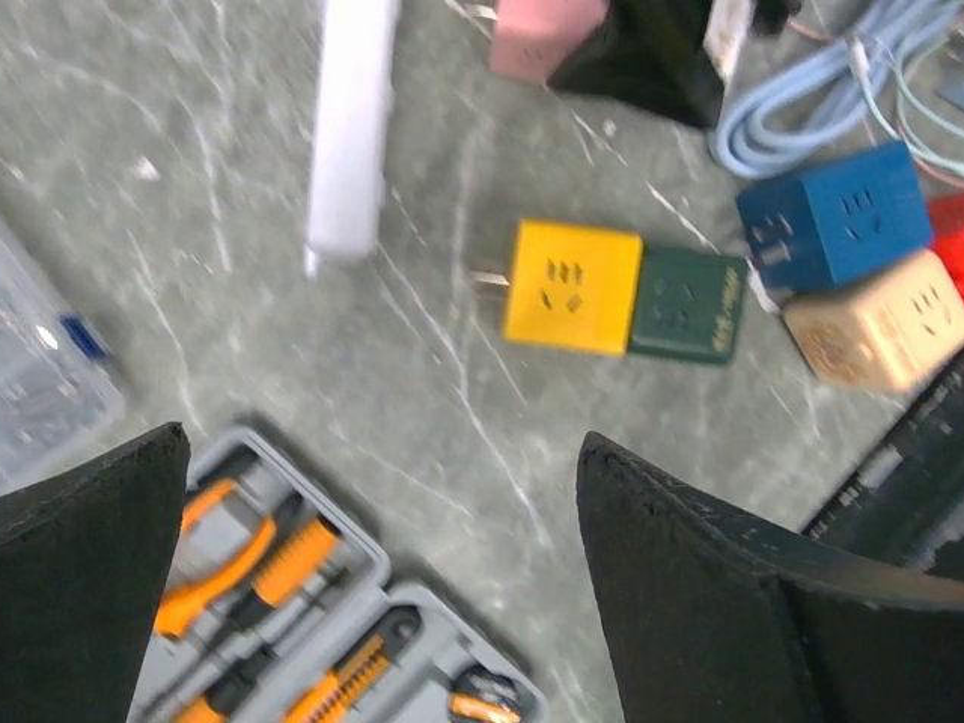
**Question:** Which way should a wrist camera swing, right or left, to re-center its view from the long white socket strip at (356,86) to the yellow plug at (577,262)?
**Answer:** right

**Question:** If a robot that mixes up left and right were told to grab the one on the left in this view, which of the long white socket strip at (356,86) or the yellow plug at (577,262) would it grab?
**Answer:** the yellow plug

